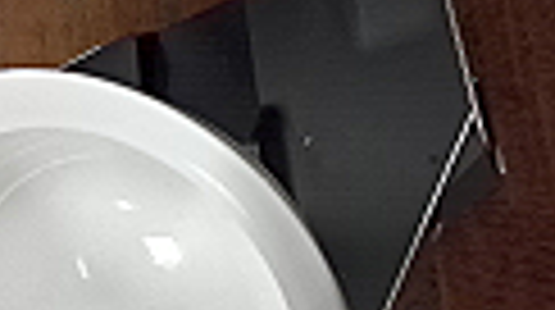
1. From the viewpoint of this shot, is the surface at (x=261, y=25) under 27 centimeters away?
no
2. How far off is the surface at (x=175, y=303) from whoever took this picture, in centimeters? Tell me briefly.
From where the picture was taken, the surface at (x=175, y=303) is about 16.1 centimeters away.
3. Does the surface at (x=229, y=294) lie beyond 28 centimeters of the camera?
no
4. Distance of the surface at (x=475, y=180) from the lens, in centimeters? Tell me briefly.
The distance between the lens and the surface at (x=475, y=180) is 43.5 centimeters.
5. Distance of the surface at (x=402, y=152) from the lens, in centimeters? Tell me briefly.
The distance from the camera to the surface at (x=402, y=152) is 42.7 centimeters.
